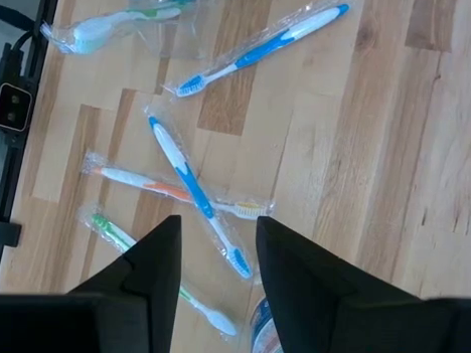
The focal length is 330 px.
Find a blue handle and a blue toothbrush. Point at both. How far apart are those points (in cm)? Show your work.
Blue handle: at (276, 42), depth ≈ 31.8 cm
Blue toothbrush: at (233, 255), depth ≈ 32.2 cm
Difference across the image ≈ 21.3 cm
Depth difference = 32.2 - 31.8 = 0.4 cm
Distance = √(difference across the image² + depth difference²) = √(21.3² + 0.4²) = 21.3 cm
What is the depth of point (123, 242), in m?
0.340
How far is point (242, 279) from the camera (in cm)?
32.4
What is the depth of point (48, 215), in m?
0.358
